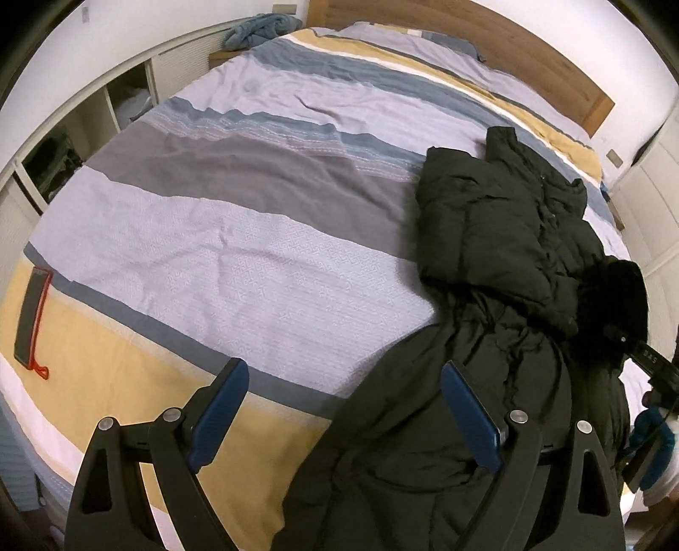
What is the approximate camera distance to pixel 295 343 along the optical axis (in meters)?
0.247

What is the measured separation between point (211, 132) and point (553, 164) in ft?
3.392

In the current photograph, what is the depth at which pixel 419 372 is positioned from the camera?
210 mm

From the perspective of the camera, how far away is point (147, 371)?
0.663 feet

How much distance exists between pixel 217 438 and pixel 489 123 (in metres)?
0.937

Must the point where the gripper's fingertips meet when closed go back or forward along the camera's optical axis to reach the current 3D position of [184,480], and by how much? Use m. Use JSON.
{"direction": "back", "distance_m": 0.088}

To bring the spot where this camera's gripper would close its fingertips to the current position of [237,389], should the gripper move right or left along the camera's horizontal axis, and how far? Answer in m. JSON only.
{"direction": "left", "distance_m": 0.044}

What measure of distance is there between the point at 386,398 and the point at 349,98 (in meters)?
0.620

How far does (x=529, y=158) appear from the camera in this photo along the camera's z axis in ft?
1.549

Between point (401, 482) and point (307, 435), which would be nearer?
point (401, 482)

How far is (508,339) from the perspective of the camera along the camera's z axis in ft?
0.792

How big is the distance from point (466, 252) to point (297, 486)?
0.266 m

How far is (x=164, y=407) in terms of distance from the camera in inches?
7.56

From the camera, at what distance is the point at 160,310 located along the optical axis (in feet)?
0.763

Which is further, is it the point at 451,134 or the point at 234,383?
the point at 451,134

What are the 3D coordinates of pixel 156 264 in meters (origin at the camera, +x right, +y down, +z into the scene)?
(-0.224, -0.028, 0.252)

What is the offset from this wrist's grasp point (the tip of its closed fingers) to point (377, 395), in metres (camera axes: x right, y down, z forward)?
(0.027, 0.052, 0.069)

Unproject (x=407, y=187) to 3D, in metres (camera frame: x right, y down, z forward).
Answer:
(0.099, -0.158, 0.381)

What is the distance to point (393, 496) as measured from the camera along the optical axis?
16.0cm

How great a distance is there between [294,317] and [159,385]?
0.529ft

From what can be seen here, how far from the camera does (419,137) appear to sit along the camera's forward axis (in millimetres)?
465

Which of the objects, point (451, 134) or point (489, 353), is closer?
point (489, 353)

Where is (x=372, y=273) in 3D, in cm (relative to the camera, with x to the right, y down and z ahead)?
(3.2, -1.7, 29.8)

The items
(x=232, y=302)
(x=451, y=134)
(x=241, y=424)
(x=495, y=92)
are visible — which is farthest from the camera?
(x=495, y=92)

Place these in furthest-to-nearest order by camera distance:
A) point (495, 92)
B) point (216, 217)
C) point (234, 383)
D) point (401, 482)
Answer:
point (495, 92) > point (216, 217) > point (401, 482) > point (234, 383)

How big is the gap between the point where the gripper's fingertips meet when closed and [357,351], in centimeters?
12.8

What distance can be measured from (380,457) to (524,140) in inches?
39.89
